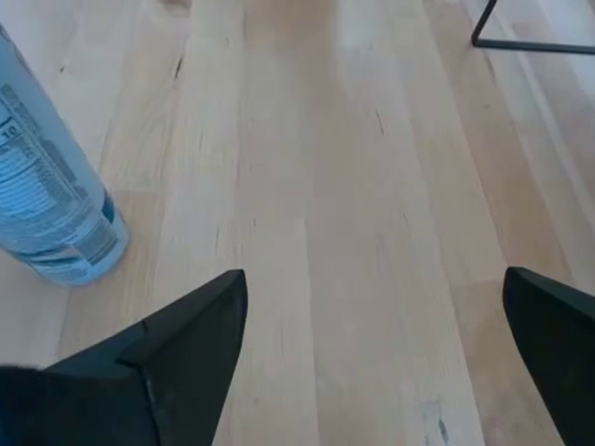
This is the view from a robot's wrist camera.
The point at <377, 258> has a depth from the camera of 268 mm.
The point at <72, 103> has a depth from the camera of 324 mm.
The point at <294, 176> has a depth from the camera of 299 mm.
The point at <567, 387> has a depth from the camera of 77 mm.
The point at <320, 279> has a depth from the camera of 259 mm.
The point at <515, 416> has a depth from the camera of 221 mm.
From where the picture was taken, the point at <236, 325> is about 97 mm away.
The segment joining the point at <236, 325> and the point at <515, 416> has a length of 207 mm.
